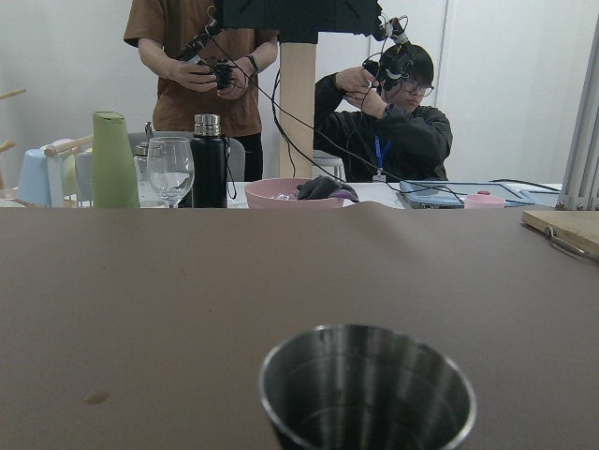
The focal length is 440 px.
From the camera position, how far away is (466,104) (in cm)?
266.4

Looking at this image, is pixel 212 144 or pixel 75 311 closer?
pixel 75 311

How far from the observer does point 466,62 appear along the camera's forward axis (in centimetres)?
259.1

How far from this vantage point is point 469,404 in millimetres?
101

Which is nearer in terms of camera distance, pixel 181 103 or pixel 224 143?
pixel 224 143

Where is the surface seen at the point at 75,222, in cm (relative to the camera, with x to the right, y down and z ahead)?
(-29.8, -0.6, 57.7)

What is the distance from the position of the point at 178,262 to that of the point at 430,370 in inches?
14.90

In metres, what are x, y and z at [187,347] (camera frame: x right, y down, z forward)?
(-0.081, 0.086, 0.313)

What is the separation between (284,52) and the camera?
3.891 ft

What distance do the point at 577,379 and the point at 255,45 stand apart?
1536mm

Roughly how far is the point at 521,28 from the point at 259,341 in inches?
113.84

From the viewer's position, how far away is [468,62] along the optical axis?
2.592 m

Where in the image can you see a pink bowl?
[291,191]

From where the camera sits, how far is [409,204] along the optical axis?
1147mm

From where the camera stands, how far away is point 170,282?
1.353 ft

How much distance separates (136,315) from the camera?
1.161ft

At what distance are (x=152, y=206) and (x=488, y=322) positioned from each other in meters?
0.600

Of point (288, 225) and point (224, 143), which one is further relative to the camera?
point (224, 143)
